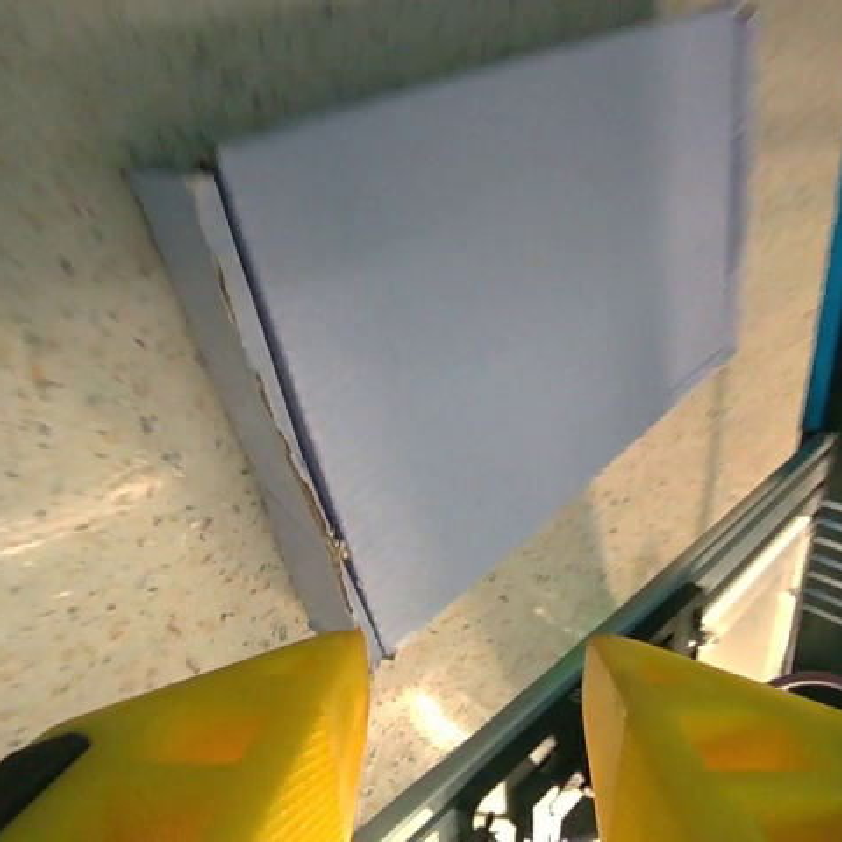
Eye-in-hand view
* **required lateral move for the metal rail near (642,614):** right
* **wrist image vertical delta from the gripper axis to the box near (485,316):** up: 0.016 m
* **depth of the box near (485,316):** 0.178 m
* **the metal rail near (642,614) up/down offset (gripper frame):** down: 0.193 m
